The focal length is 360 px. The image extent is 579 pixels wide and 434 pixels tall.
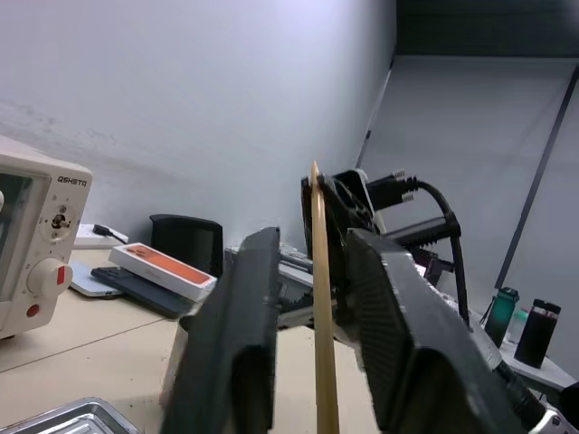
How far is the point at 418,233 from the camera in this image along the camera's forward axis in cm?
19.9

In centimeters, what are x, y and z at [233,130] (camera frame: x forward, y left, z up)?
(122.3, 18.1, 29.9)

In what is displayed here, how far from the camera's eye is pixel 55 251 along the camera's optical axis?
361mm

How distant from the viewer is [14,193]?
1.032 ft

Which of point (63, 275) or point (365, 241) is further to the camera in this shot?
point (63, 275)

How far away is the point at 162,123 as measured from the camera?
37.37 inches

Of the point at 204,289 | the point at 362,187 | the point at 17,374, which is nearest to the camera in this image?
the point at 362,187

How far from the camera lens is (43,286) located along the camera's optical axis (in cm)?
34.6

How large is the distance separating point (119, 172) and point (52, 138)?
17.6 centimetres

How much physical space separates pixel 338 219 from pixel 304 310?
62 mm

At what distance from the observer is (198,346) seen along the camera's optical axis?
0.200ft

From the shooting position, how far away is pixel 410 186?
23.3 cm

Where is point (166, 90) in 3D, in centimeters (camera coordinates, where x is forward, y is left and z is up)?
(92.9, 31.5, 33.2)

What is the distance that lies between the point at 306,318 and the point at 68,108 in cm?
75.1

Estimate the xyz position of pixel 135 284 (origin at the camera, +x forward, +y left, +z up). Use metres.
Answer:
(0.604, 0.257, -0.113)

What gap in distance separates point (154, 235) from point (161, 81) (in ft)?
1.347

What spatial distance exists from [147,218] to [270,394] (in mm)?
1010

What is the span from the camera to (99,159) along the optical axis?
2.696ft

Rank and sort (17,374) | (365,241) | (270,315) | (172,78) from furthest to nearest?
1. (172,78)
2. (17,374)
3. (365,241)
4. (270,315)

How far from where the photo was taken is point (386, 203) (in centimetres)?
23.3

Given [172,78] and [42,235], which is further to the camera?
[172,78]

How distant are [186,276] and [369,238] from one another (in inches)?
24.73

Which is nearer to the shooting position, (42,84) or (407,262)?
(407,262)
